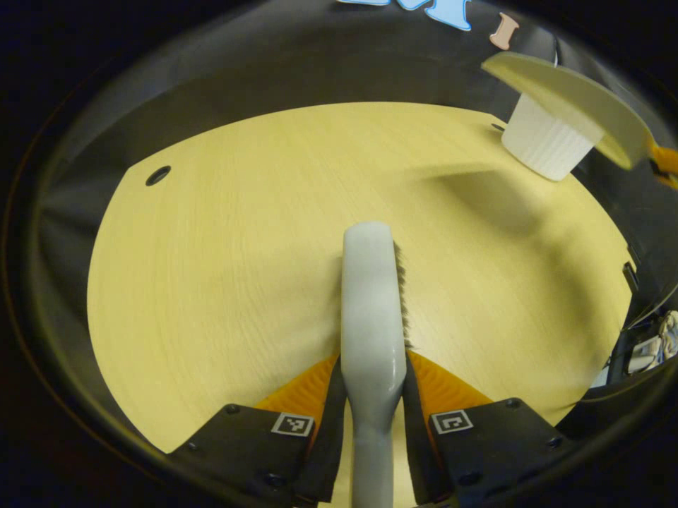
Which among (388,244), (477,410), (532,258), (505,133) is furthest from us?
(505,133)

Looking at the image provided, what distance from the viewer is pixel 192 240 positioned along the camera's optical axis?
10.44 inches

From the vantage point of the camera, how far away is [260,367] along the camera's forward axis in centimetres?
19.0

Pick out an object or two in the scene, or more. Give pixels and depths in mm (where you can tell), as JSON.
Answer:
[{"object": "wooden desk", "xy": [236, 233], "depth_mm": 266}, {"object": "bin", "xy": [543, 141]}, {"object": "raised dustpan", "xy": [568, 95]}, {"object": "grey broom", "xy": [371, 296], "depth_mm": 140}]

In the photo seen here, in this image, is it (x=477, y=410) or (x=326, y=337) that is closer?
(x=477, y=410)

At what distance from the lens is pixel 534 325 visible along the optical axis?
18.8 cm

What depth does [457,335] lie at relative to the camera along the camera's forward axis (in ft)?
0.650

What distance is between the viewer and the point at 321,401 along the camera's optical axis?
3.37 inches

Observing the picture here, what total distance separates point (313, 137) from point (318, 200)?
0.192 m

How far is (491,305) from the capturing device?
211mm

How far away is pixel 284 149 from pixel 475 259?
371mm

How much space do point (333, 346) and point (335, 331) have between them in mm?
18

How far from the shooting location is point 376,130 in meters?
0.395

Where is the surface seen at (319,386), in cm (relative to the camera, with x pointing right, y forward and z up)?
(-1.3, 10.0, -8.0)

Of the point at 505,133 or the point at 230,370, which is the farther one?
the point at 505,133

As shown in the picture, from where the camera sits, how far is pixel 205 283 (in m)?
0.235

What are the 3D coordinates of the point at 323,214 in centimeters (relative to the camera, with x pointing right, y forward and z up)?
(-2.1, 27.8, 5.7)

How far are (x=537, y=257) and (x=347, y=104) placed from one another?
61.0cm
